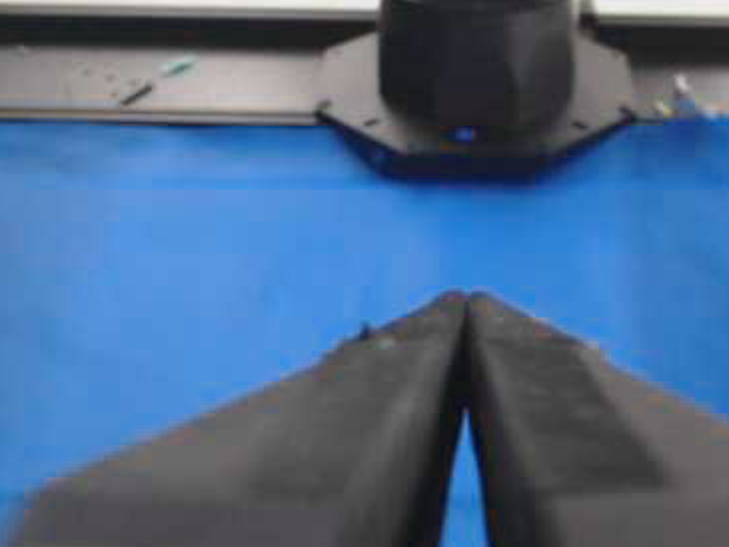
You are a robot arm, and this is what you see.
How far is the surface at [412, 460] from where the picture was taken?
Roughly 116 millimeters.

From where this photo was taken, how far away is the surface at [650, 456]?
The surface at [650, 456] sits about 97 millimeters away.

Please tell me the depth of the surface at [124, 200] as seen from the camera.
742 millimeters from the camera.

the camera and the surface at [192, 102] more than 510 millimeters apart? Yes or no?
Yes

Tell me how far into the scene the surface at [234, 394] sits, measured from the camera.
597 millimeters from the camera.

